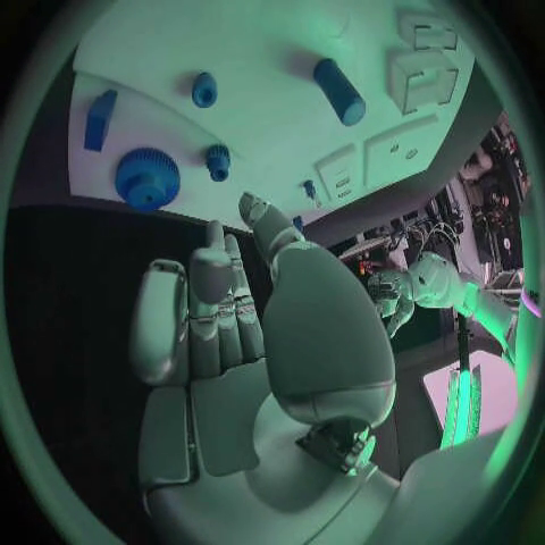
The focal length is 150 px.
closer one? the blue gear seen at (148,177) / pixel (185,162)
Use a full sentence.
The nearer to the camera, of the blue gear seen at (148,177) and pixel (185,162), is the blue gear seen at (148,177).
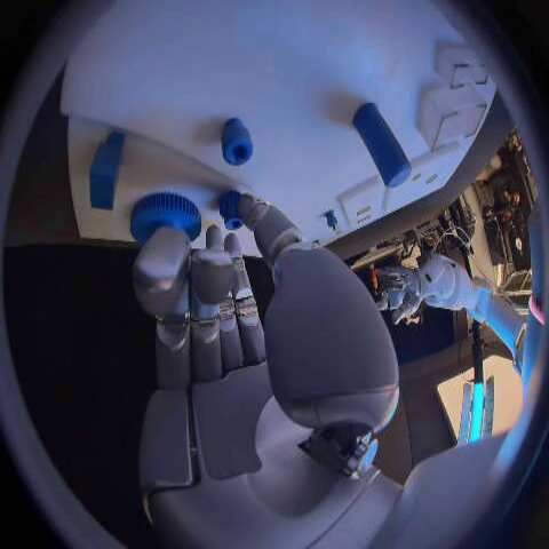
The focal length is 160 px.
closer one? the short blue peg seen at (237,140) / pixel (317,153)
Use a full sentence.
The nearer to the camera, of the short blue peg seen at (237,140) and pixel (317,153), is the short blue peg seen at (237,140).
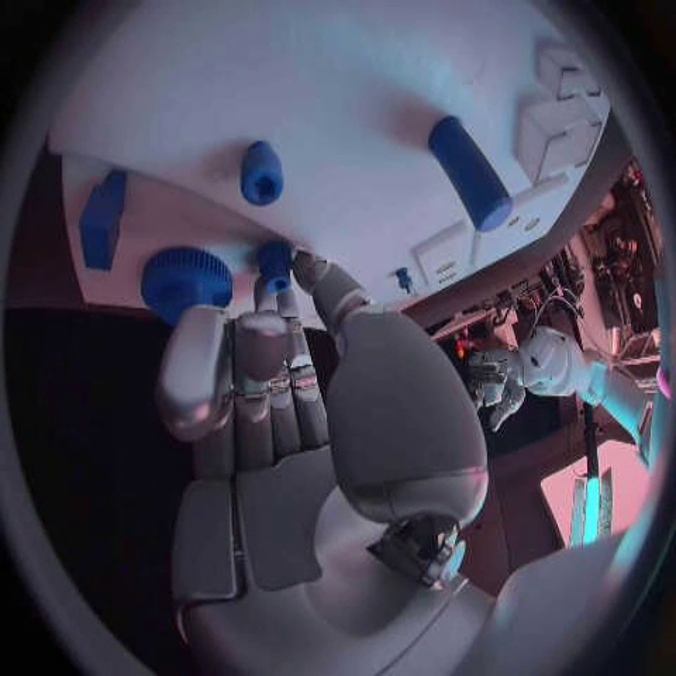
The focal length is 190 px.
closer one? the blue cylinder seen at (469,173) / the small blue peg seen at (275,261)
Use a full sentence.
The nearer to the camera, of the blue cylinder seen at (469,173) and the small blue peg seen at (275,261), is the blue cylinder.
